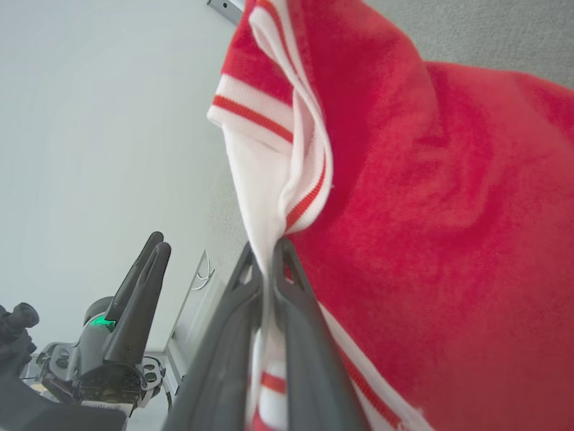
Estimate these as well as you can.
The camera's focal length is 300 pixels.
Input: hey which is further back, point [515, 17] or point [570, 42]
Output: point [515, 17]
Input: does point [220, 212] exceed 60 cm in distance from the camera
Output: no
Input: how far away is point [564, 17] from the camera in this shot
Give it in centimeters.
Output: roughly 14.5 cm
Input: Point [220, 212] from point [570, 42], distance? Give it in centimeters.
Output: roughly 40.0 cm
